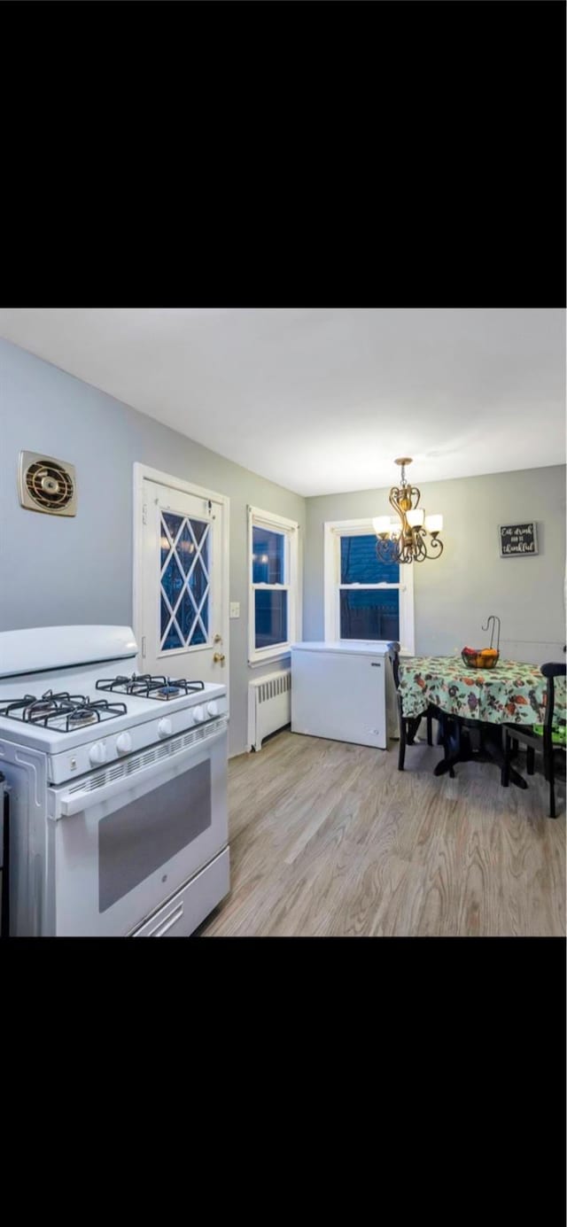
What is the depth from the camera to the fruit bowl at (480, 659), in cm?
280.3
